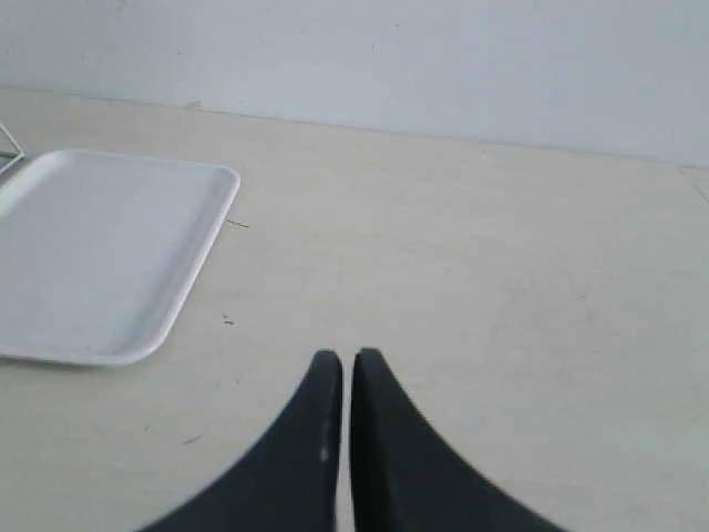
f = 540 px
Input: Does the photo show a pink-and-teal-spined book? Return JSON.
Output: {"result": false}
